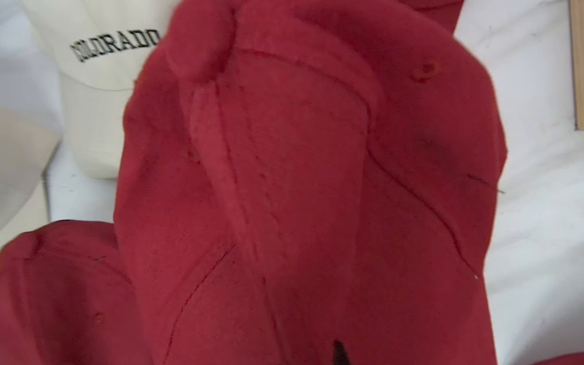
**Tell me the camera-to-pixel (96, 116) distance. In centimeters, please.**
30.9

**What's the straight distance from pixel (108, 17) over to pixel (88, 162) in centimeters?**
12.9

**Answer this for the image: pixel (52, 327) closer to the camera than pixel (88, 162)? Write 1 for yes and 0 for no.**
1

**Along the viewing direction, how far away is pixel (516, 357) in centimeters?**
23.9

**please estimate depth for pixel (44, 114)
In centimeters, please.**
33.7

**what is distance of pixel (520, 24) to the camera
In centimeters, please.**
27.3

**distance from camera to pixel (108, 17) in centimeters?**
25.2

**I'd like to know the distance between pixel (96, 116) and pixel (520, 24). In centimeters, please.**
40.1

